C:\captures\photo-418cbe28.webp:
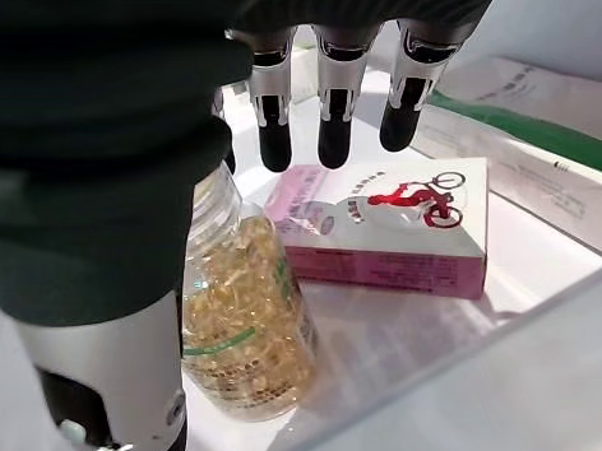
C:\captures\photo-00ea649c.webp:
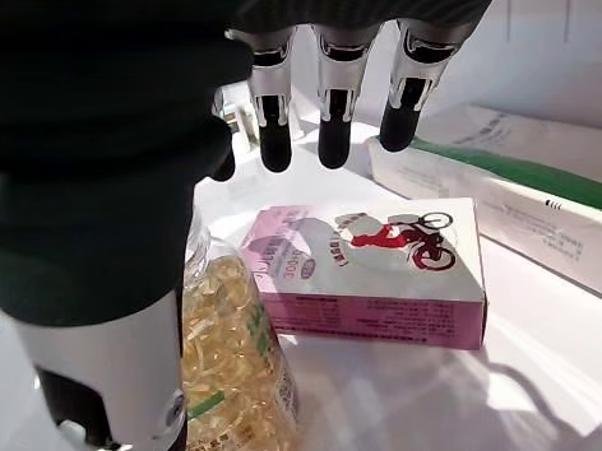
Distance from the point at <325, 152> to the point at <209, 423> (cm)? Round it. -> About 9 centimetres.
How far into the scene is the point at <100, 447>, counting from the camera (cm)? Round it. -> About 6 centimetres.
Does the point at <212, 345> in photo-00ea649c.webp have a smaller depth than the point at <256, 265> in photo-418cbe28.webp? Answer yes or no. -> Yes.
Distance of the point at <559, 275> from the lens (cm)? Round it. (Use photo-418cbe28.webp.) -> About 17 centimetres.
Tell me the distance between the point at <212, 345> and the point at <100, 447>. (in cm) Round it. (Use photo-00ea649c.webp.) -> About 4 centimetres.
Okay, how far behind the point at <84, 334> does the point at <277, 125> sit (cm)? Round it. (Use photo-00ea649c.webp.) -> About 7 centimetres.
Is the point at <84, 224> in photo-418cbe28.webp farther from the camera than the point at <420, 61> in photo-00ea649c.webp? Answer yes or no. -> No.
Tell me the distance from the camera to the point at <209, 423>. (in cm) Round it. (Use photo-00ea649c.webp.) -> About 11 centimetres.
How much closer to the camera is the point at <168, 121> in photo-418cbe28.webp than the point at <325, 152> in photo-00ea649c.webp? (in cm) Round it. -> 9 centimetres.
